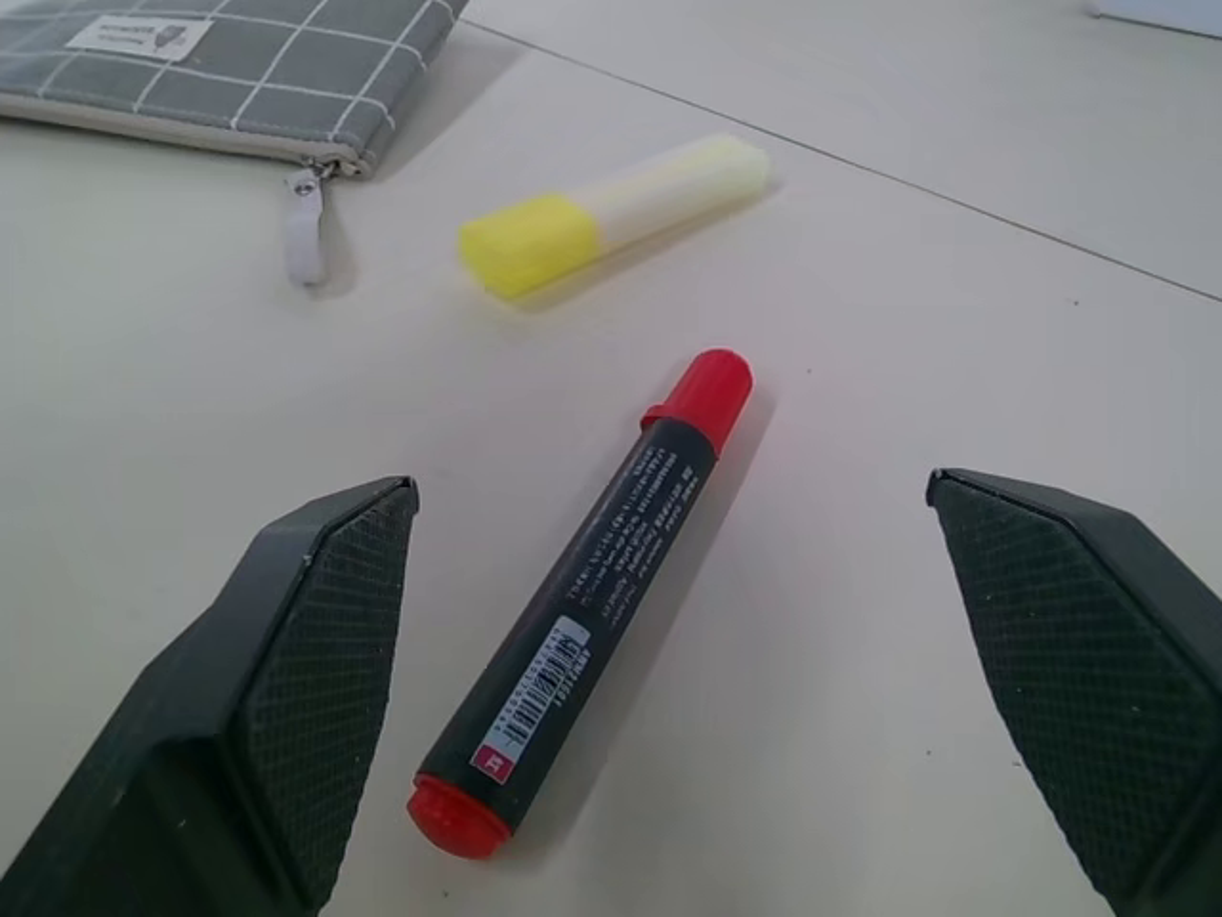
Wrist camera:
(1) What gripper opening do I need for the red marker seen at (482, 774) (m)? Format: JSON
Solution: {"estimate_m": 0.018}
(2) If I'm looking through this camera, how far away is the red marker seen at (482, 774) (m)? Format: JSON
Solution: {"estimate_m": 0.125}
